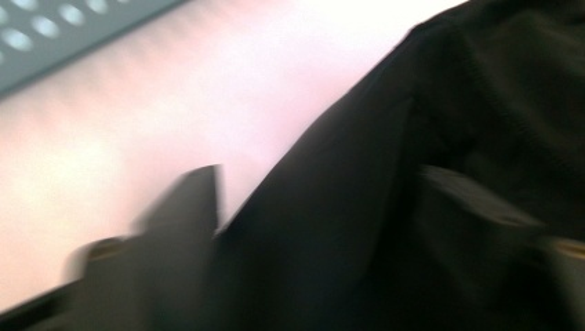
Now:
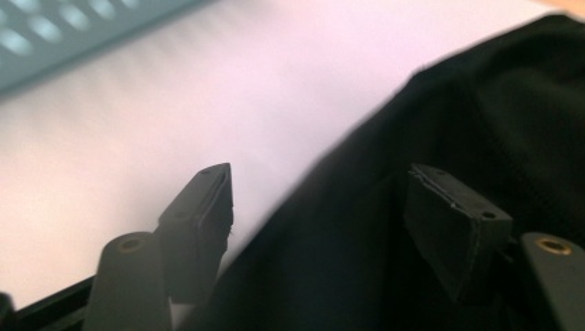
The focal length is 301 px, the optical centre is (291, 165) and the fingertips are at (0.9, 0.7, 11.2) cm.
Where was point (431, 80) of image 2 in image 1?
[426, 33]
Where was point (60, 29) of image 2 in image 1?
[57, 26]
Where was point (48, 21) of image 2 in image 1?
[47, 19]
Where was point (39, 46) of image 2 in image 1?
[39, 41]
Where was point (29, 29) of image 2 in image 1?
[30, 27]
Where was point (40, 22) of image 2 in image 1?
[39, 20]
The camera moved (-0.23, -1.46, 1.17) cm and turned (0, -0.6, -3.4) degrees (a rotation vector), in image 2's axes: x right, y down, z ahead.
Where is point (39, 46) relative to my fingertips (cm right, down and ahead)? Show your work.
In image 1: (39, 41)
Lens distortion: small
Without the rotation = (39, 41) rotated by (0, 0.6, 3.4) degrees = (52, 28)
Disparity in y = 28 - 46 = -18 px
Pixels from centre = 28 - 165 = -137 px
Depth = (focal length × move down - pixels from centre × move ahead) / disparity = (301 × (-1.46) - (-137) × 1.17) / (-18) = (-439.46 - (-160.29)) / (-18) = -279.17 / (-18) = 15.5 cm
Right of the camera = (x - centre x) × depth / focal length = (39 - 291) × 15.5 / 301 = -13.0 cm
Down from the camera = (y - centre y) × depth / focal length = (46 - 165) × 15.5 / 301 = -6.1 cm
Offset = (right, down, depth) - fingertips = (-13.0, -6.1, 15.5) - (0.9, 0.7, 11.2) = (-13.9, -6.8, 4.3) cm
Between the fingers? no
